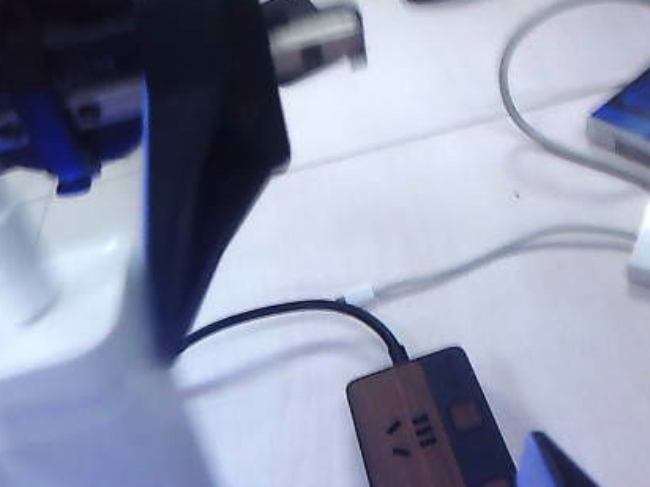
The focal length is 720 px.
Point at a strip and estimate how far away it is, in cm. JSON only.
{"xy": [439, 446], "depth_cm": 36.2}
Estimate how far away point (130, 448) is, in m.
0.122
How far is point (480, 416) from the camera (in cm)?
36.8
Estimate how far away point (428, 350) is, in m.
0.446
